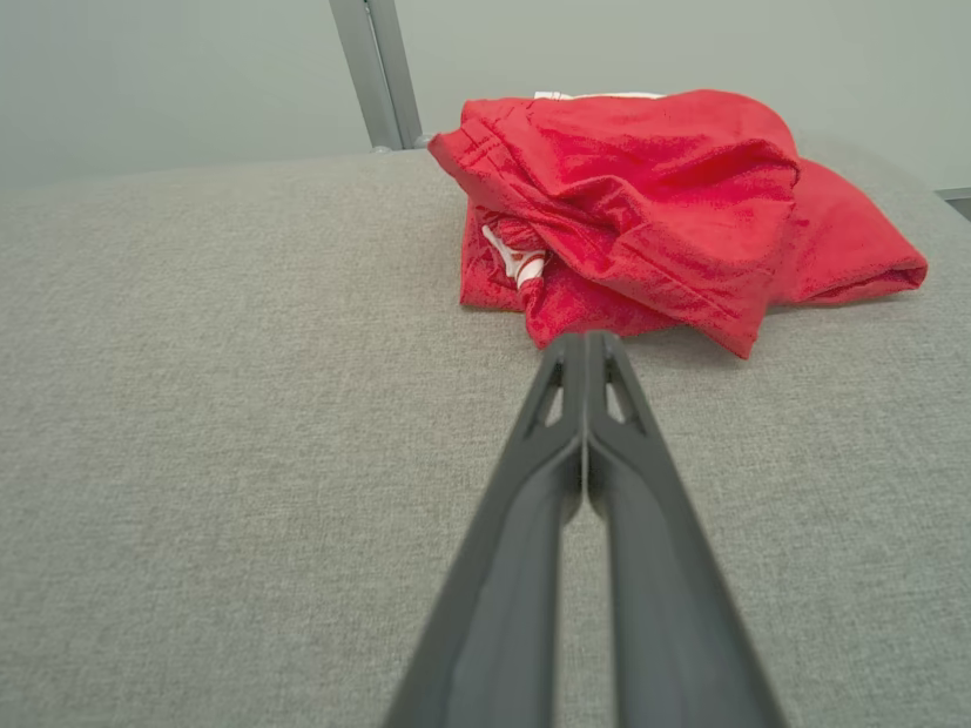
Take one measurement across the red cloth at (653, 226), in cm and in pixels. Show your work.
Actual size ~ 19.6 cm
Edges: (464, 234), (884, 217)
Size in the image = sqrt((884 - 464)**2 + (234 - 217)**2) = 420 px
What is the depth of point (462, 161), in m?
0.254
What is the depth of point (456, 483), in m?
0.199
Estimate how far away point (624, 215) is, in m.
0.234
